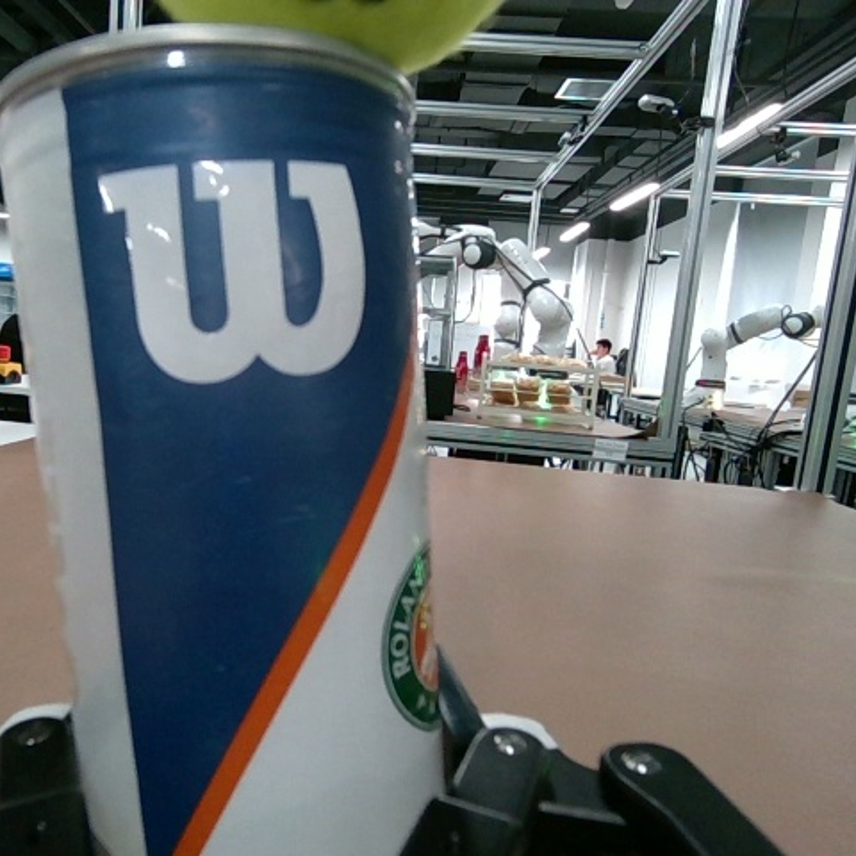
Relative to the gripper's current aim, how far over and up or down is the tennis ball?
right by 0.8 in; up by 4.9 in
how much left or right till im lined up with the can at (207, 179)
left by 0.2 in
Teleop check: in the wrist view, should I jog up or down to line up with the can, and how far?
up by 4.0 in
